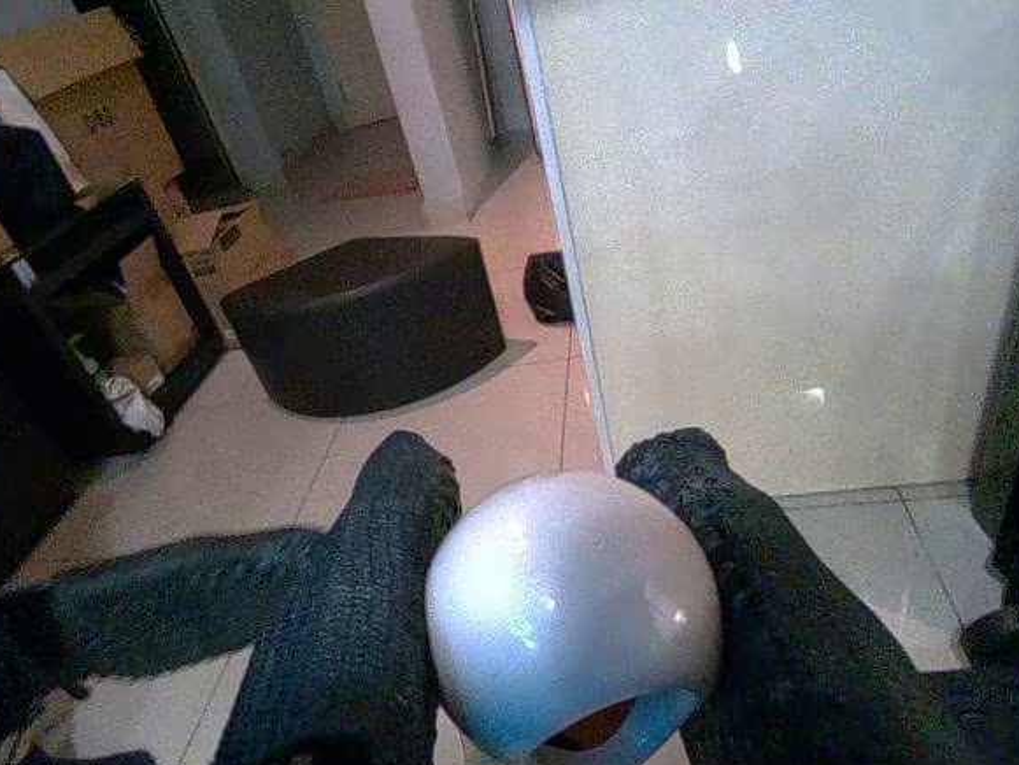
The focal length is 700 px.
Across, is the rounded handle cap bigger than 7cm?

No.

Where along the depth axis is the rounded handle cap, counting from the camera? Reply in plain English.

Its depth is about 6.2cm.

